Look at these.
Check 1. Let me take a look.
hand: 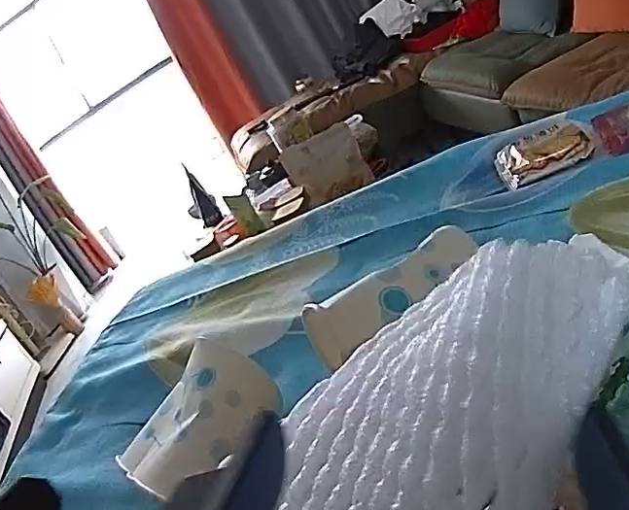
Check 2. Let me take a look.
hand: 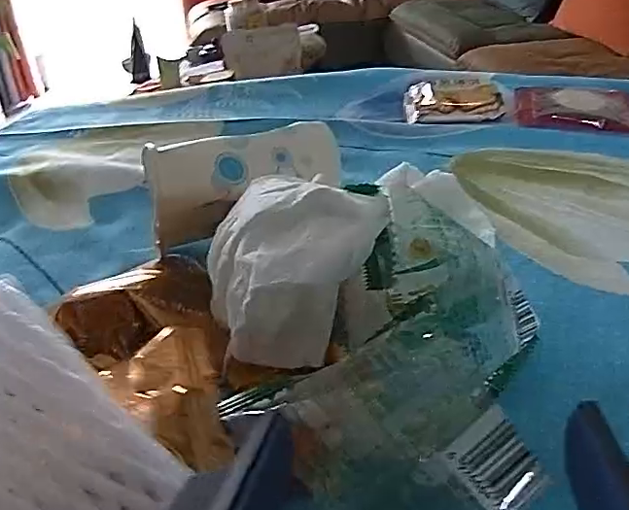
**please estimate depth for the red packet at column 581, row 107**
approx. 34 cm

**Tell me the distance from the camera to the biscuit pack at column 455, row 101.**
approx. 36 cm

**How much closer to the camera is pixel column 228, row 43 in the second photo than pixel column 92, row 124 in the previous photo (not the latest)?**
266 cm

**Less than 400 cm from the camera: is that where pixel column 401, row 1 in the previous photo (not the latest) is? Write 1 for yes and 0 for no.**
1

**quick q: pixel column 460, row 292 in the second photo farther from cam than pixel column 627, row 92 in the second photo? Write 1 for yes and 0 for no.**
0

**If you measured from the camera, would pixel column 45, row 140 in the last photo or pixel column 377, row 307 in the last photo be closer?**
pixel column 377, row 307 in the last photo

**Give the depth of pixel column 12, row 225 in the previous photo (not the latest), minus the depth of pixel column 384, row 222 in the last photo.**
319 cm

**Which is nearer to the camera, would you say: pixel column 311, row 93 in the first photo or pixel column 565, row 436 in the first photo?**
pixel column 565, row 436 in the first photo

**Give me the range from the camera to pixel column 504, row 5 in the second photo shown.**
approx. 208 cm

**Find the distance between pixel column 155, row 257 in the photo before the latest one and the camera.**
approx. 370 cm

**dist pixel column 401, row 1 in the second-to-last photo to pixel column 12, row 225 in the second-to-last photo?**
approx. 261 cm

